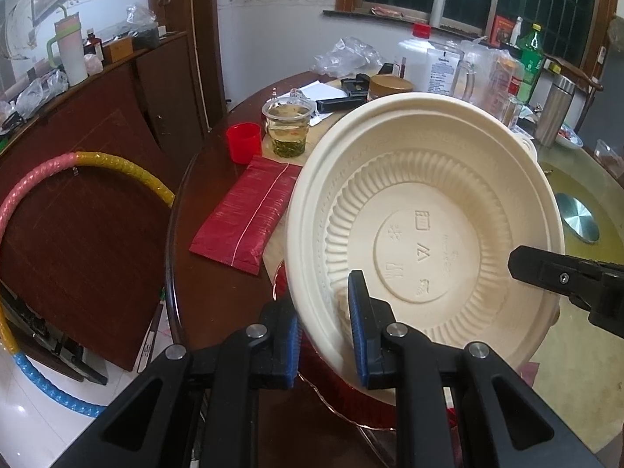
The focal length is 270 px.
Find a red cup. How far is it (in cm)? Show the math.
Pixel: (242, 136)
Edges: (228, 146), (261, 140)
Size in pixels = √((261 - 228)² + (146 - 140)²) = 34 px
Actual size ≈ 4.9 cm
Depth = focal length · actual size / size in pixels = 270 · 4.9 / 34 = 38.9 cm
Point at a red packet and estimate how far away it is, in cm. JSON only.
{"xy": [232, 237], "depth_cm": 27.7}
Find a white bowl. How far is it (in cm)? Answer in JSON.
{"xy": [420, 194], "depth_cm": 15.1}
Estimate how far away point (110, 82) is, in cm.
65.3
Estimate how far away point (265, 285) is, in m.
0.257
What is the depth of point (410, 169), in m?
0.147
